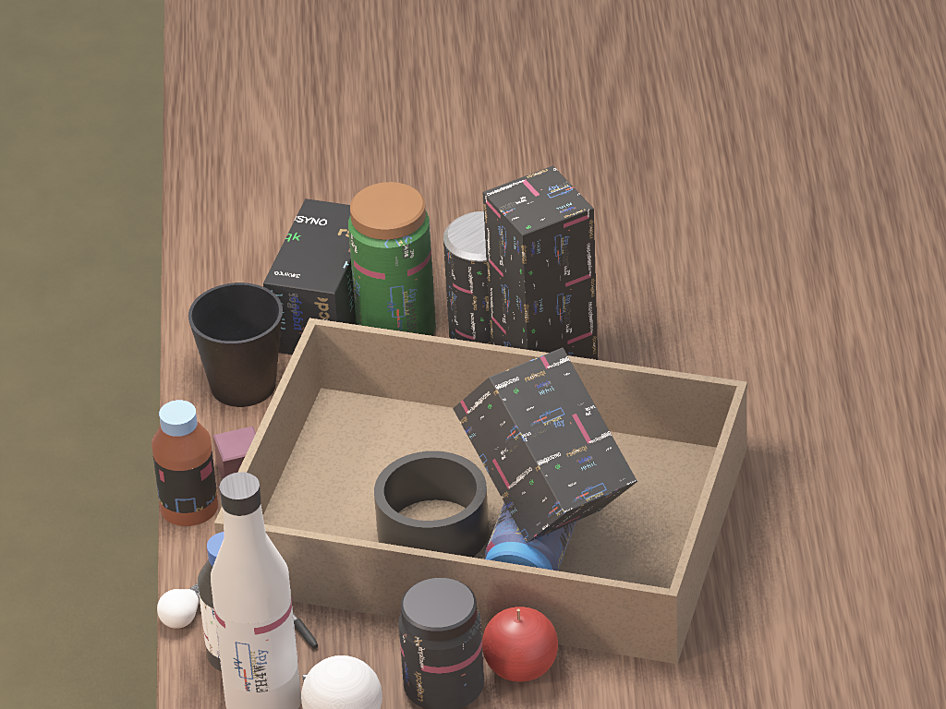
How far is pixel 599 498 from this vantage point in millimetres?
3026

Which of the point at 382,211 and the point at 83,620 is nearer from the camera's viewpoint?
the point at 382,211

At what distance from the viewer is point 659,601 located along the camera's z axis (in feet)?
9.82

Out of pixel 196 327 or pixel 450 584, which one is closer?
pixel 450 584

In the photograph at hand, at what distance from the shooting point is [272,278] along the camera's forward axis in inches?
129.67

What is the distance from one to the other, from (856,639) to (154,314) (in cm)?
171.7

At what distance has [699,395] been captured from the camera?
3.19 metres

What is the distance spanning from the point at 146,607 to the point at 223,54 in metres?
0.79

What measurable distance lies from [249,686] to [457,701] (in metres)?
0.16

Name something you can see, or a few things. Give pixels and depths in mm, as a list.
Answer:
- bottle [184,466]: 3134 mm
- cup [238,341]: 3227 mm

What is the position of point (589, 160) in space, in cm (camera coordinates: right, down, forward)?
(10.8, -17.9, 352.8)

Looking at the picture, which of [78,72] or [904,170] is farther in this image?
[78,72]

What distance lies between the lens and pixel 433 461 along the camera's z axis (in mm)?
3156

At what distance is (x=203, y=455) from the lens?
123.54 inches

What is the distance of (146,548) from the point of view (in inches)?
168.70

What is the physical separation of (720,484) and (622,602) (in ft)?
0.53

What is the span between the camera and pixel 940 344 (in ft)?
10.86

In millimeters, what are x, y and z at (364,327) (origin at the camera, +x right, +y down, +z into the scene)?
(-92, -23, 3245)
